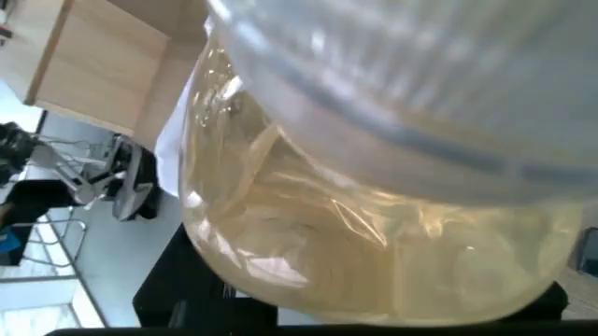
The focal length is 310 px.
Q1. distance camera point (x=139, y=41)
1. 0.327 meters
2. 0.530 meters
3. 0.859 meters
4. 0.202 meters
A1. 3.

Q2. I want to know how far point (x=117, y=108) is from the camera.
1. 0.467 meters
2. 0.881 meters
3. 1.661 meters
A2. 2.

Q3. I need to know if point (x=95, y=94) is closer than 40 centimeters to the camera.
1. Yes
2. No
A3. 2.

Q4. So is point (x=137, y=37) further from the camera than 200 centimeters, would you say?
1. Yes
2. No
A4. 2.

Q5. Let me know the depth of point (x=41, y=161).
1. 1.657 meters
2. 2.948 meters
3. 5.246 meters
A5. 1.

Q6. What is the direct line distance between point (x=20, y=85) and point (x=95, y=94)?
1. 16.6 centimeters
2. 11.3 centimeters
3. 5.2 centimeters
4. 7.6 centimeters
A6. 1.

